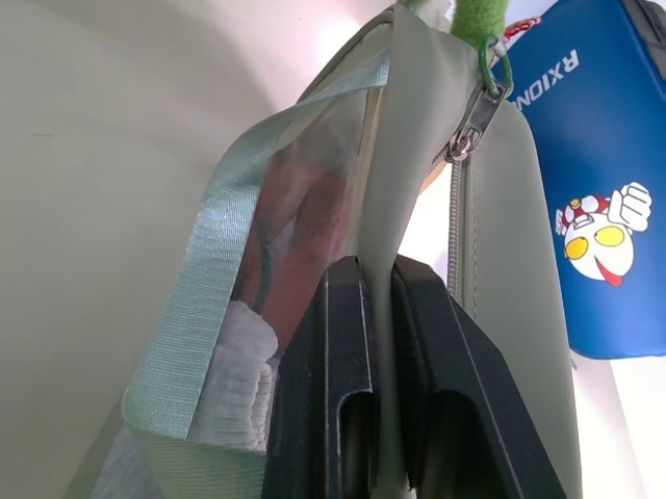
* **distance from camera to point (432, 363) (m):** 0.060
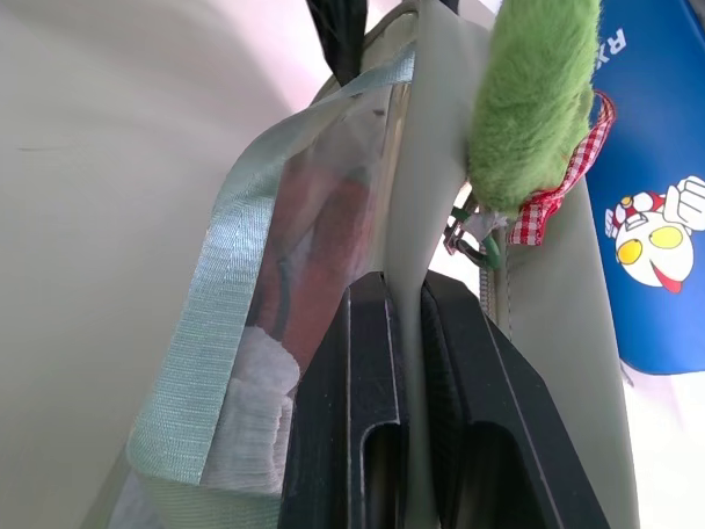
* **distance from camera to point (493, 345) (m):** 0.066
